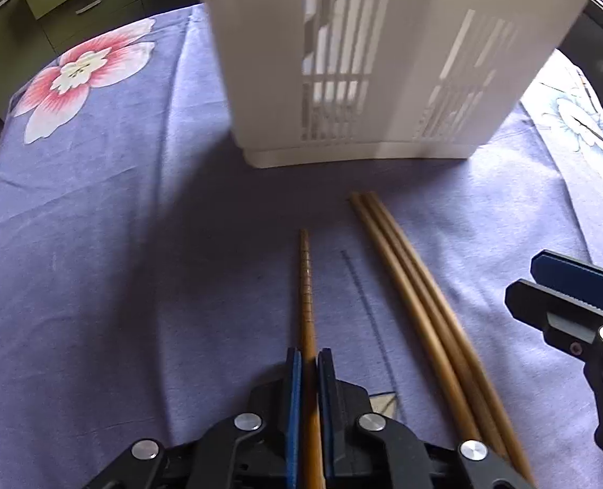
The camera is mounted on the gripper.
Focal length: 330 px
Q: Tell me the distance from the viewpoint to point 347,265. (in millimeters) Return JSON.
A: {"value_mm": 142}
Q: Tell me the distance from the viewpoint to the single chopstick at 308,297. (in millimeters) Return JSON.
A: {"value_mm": 134}
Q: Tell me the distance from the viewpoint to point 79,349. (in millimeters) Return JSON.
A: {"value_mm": 124}
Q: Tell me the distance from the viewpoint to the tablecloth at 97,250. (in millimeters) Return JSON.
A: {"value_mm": 144}
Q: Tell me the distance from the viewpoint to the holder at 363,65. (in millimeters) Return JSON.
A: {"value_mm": 103}
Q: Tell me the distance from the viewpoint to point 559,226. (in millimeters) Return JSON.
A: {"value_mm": 155}
